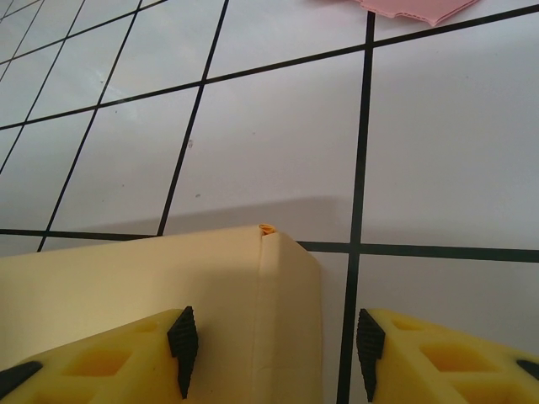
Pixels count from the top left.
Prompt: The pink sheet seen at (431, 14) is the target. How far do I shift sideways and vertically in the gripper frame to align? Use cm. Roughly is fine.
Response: right by 6 centimetres, then up by 8 centimetres

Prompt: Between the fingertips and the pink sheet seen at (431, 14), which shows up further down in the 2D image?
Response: the fingertips

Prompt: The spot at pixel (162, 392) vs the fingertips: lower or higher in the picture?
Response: lower

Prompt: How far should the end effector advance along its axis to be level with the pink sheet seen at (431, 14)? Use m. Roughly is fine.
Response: 0.08 metres

